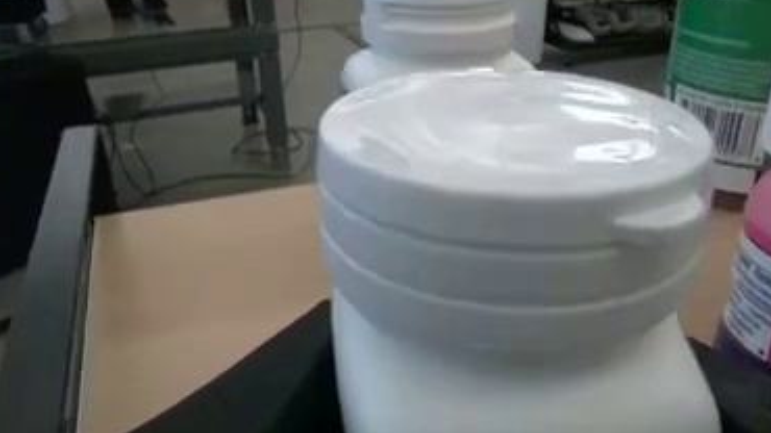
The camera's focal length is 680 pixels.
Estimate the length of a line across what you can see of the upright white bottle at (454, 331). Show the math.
True span ~ 3.8 cm
Endpoints: (332, 335), (678, 324)
Apparent span = sqrt((678 - 332)**2 + (335 - 324)**2) = 346 px
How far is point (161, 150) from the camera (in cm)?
269.5
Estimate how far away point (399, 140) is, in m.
0.068
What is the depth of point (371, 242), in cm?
6.4
